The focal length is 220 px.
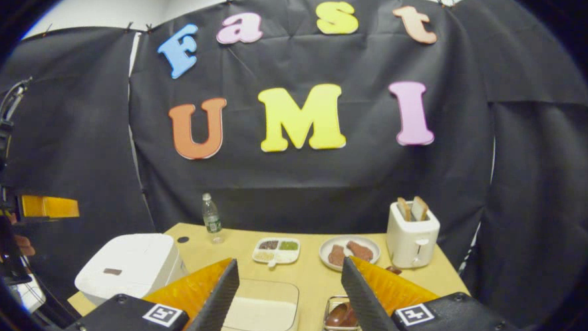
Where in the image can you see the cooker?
(130, 267)

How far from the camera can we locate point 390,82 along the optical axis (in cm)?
79.3

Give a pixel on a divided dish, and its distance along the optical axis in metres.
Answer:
(277, 250), 0.666 metres

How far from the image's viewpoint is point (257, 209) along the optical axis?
3.015 ft

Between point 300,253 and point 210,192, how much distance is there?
21.16 inches

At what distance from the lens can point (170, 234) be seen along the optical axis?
0.803 metres

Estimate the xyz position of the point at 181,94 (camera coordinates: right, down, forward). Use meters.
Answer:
(-0.545, -0.411, 0.889)

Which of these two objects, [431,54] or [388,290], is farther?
[431,54]

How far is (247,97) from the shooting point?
0.891 m

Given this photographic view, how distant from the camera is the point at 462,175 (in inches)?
29.12

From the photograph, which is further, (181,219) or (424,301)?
(181,219)

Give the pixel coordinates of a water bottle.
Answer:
[211,217]

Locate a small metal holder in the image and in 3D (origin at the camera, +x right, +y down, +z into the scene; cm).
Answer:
(341, 321), at (8.9, 31.1, 27.3)

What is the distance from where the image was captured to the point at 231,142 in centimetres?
91.6

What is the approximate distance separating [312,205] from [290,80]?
24.65 inches

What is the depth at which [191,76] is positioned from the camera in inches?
34.42

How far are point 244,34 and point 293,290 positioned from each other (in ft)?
3.867

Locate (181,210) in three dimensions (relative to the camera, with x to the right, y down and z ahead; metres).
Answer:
(-0.598, 0.262, 0.991)

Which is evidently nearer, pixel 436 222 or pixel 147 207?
pixel 436 222

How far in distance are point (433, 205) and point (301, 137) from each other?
0.683 metres

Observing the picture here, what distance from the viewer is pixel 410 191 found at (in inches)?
31.86

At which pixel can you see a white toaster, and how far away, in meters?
[412,234], 0.467 meters
